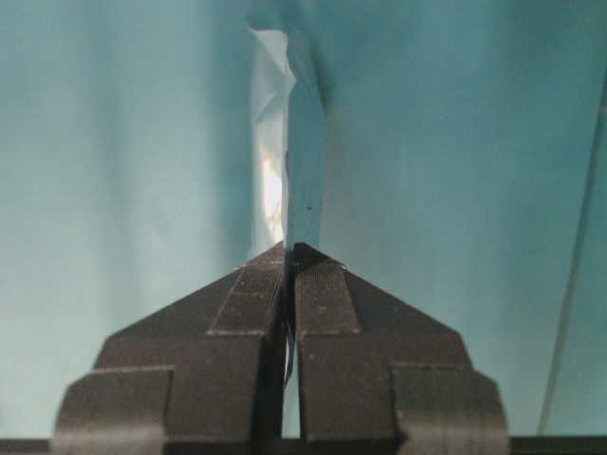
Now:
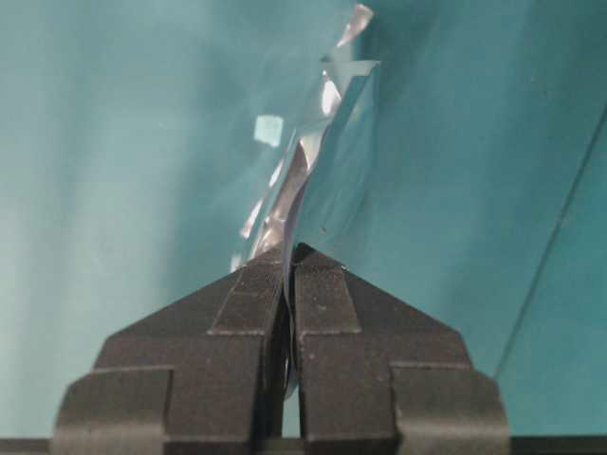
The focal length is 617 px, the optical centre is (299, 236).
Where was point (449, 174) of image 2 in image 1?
[468, 92]
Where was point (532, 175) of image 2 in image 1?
[556, 73]
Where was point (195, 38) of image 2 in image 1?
[194, 22]
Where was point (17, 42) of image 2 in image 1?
[47, 65]
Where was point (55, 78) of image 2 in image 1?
[86, 89]
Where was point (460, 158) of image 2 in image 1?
[475, 74]
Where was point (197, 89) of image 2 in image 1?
[208, 68]
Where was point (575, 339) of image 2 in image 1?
out of view
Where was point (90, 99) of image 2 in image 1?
[119, 100]
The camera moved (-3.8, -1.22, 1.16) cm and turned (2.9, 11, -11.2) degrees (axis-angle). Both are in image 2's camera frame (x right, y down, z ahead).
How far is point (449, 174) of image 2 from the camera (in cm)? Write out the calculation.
Same point in image 1: (468, 92)
Lens distortion: small
With the camera's turn undone = (468, 92) rotated by (-2.9, -11, 11.2) degrees = (366, 152)
Disparity in x = 366 - 449 = -83 px
Pixels from centre = 366 - 299 = 67 px
Depth = (focal length * move right - pixels from centre * move ahead) / disparity = (617 * (-3.8) - 67 * 1.16) / (-83) = (-2344.6 - 77.72) / (-83) = -2422.32 / (-83) = 29.2 cm
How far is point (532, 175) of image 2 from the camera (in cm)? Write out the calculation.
Same point in image 1: (556, 73)
Lens distortion: small
With the camera's turn undone = (556, 73) rotated by (-2.9, -11, 11.2) degrees = (446, 153)
Disparity in x = 446 - 532 = -86 px
Pixels from centre = 446 - 299 = 147 px
Depth = (focal length * move right - pixels from centre * move ahead) / disparity = (617 * (-3.8) - 147 * 1.16) / (-86) = (-2344.6 - 170.52) / (-86) = -2515.12 / (-86) = 29.2 cm
